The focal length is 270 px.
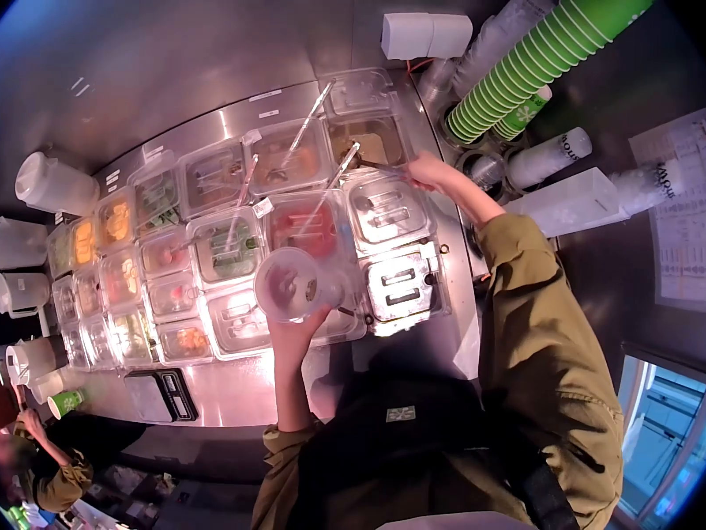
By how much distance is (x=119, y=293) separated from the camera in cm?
52.5

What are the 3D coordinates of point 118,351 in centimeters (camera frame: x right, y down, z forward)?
(-63.8, 23.9, 51.0)

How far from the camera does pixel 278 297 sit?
0.36 metres

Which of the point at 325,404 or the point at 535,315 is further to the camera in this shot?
the point at 325,404

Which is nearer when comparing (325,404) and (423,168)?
(423,168)

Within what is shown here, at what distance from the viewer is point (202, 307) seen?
53.2 centimetres

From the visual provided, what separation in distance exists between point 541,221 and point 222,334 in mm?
693

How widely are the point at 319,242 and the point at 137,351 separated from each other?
0.56 meters

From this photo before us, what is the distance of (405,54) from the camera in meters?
0.45

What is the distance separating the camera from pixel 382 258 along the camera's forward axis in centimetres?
55.5

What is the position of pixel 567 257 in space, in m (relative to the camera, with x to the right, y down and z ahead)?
(0.590, -0.020, 0.575)

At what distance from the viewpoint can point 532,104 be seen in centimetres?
42.7

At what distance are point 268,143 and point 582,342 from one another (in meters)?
0.64

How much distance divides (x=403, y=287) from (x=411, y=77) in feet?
1.74

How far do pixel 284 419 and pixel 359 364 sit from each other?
24.9cm

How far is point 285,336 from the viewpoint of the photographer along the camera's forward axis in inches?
13.30

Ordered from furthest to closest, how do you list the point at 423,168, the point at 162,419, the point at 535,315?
the point at 162,419
the point at 423,168
the point at 535,315

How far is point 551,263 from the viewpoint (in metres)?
0.28

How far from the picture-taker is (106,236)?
0.52 m

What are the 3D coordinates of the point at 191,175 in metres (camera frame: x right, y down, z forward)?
(-0.374, -0.210, 0.529)

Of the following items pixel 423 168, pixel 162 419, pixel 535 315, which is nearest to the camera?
pixel 535 315

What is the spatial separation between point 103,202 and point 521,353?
96.8cm

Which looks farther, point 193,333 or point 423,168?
point 193,333
